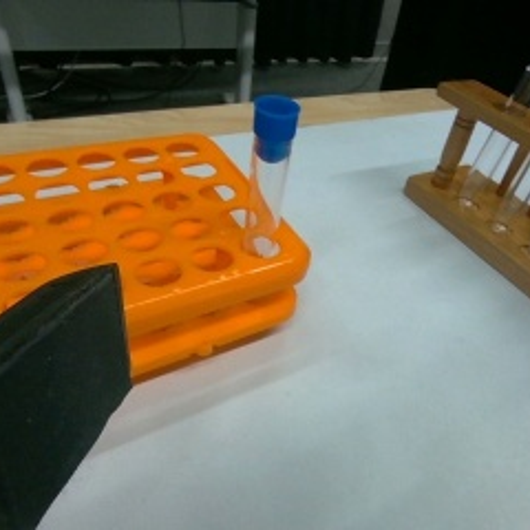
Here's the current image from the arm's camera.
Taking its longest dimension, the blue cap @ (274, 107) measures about 0.02 m.
